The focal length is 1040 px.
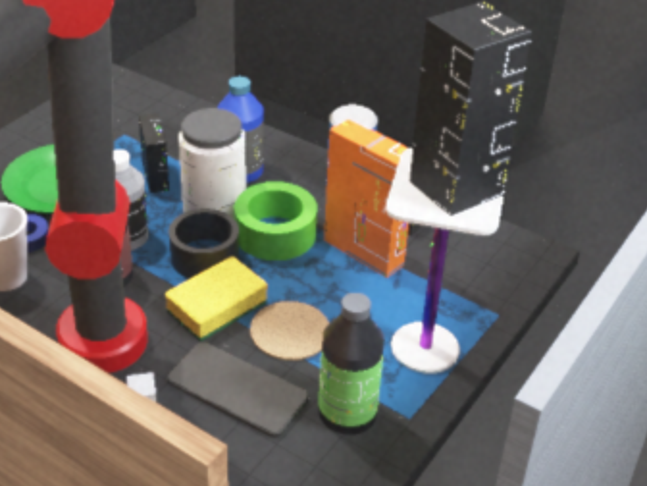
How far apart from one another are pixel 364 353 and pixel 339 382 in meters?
0.049

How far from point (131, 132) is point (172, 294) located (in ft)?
1.392

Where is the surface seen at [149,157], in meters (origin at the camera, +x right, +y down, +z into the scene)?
(-0.248, -0.122, 1.459)

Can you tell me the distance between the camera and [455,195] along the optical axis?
1.068 m

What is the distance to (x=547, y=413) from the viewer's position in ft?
2.610

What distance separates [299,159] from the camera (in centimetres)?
158.3

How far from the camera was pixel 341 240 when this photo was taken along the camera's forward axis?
4.619 feet

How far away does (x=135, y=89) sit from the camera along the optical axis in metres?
1.720

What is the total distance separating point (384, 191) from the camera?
1304mm

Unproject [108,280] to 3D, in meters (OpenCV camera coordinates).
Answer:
(-0.245, 0.043, 1.169)

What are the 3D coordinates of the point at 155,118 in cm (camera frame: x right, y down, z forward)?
(-24.6, -18.2, 149.7)

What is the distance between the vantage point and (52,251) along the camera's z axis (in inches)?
43.78

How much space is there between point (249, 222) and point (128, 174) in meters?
0.174

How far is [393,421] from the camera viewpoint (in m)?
1.198

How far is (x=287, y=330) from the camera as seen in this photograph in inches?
50.91
